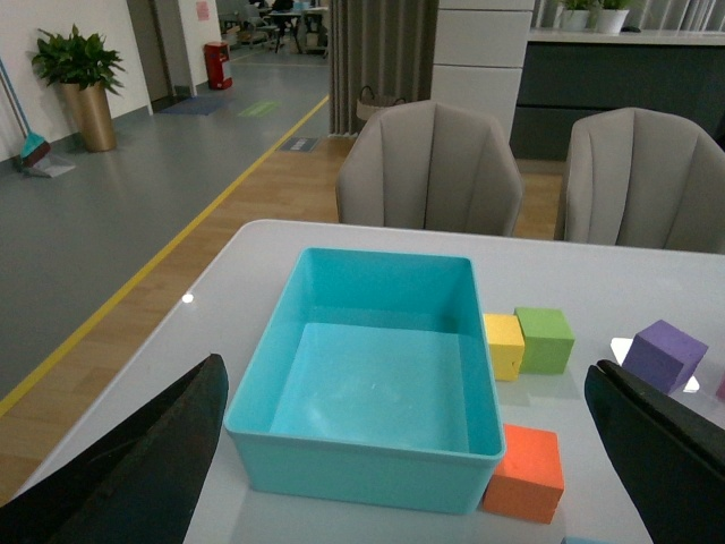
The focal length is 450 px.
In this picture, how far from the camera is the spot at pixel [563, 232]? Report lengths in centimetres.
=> 103.6 cm.
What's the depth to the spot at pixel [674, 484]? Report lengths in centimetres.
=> 7.6 cm.
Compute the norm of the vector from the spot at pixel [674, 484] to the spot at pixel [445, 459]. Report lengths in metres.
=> 0.313 m.
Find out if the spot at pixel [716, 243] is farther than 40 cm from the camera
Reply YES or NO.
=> YES.
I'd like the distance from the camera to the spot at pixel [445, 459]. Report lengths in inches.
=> 14.5 in.
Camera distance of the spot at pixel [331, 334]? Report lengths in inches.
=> 25.4 in.
